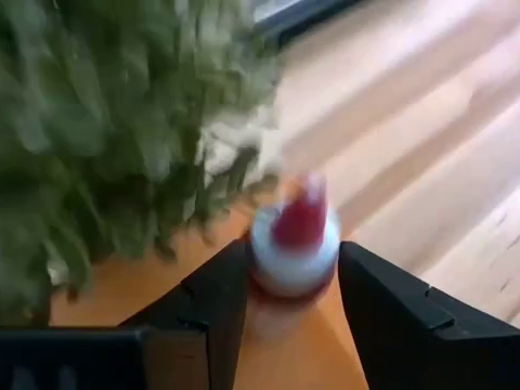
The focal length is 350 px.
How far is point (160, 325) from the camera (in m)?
0.06
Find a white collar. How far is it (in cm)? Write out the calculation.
Pixel: (290, 270)
Endpoints: (252, 246), (335, 258)
Apparent size = √((335 − 252)² + (258 − 246)²) = 84 px
Actual size ≈ 2.5 cm
Depth = focal length × actual size ÷ apparent size = 350 × 2.5 ÷ 84 = 10.4 cm
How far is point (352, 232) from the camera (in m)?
0.21
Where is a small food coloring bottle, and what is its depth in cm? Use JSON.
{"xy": [290, 244], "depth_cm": 9.7}
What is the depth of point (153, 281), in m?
0.19
